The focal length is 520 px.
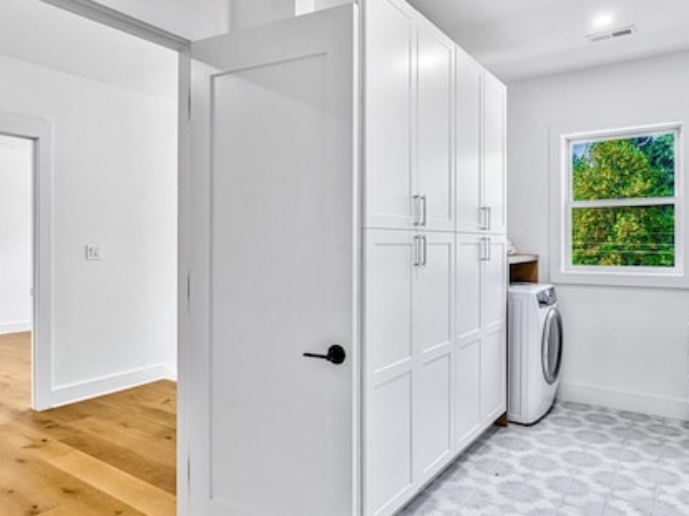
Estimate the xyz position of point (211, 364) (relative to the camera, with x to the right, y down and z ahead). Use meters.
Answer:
(-0.52, 0.42, 2.04)

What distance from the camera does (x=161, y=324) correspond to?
4.86 m

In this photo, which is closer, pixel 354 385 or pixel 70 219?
pixel 354 385

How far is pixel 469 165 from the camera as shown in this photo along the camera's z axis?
2919 mm

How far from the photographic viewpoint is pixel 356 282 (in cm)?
180

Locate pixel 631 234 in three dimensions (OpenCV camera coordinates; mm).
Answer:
(2198, -179, 3925)

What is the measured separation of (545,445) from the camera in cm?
323

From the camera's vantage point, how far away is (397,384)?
87.5 inches

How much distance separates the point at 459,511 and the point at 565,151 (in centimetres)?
292

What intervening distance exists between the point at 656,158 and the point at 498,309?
5.70 feet

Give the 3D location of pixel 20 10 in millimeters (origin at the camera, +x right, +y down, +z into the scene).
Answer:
(-1834, -1402, 2927)

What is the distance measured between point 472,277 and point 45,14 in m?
2.88

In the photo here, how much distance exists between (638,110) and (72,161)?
4.34 m

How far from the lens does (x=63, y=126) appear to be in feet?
13.3

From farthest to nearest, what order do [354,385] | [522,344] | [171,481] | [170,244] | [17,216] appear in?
1. [17,216]
2. [170,244]
3. [522,344]
4. [171,481]
5. [354,385]

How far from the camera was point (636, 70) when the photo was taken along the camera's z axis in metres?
3.76

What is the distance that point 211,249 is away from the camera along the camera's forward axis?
2.03 meters

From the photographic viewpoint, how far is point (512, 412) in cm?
361

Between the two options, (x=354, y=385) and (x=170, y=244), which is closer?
(x=354, y=385)

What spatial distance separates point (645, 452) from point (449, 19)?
2.88 m

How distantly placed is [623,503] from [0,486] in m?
3.13

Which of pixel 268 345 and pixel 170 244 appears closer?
pixel 268 345

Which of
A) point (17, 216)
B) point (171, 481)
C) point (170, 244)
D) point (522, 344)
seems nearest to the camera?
point (171, 481)
